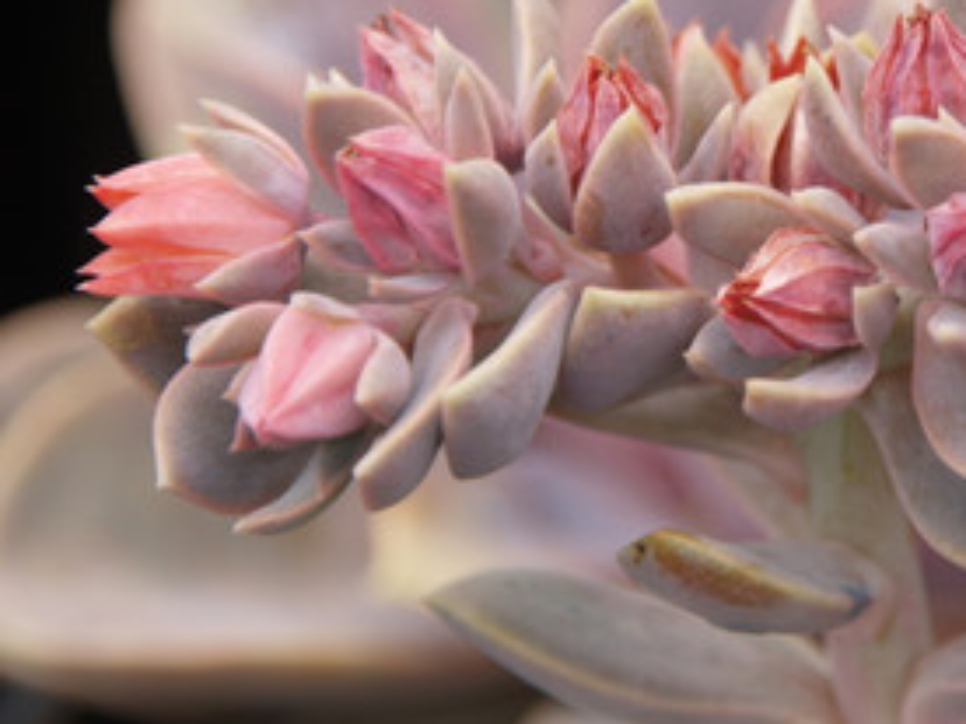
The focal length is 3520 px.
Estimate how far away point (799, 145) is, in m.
0.206
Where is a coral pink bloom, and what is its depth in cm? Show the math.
Position in the image: (176, 229)
Opposite edges: (82, 271), (299, 218)
Apparent size = √((299 − 82)² + (271 − 218)²) = 223 px
Actual size ≈ 1.3 cm
Depth = focal length × actual size ÷ apparent size = 3520 × 1.3 ÷ 223 = 20.5 cm
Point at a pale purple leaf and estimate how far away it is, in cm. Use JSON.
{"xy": [649, 659], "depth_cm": 22.1}
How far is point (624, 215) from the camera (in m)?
0.203
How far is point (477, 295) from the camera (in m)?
0.206
